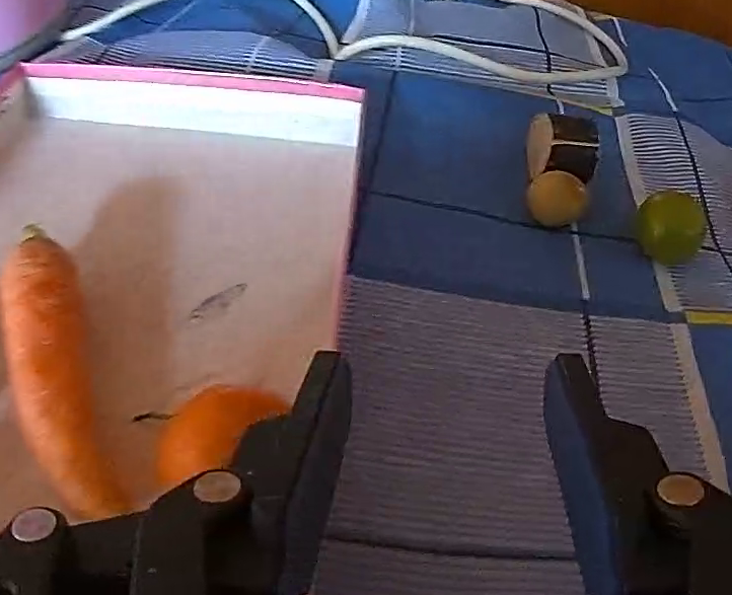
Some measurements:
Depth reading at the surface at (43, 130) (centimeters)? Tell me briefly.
I'd estimate 27.7 cm.

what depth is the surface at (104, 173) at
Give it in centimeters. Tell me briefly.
Around 25.8 cm.

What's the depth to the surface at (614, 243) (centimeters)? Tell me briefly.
It's about 26.4 cm away.

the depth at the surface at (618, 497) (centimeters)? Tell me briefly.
The camera is 7.6 cm from the surface at (618, 497).

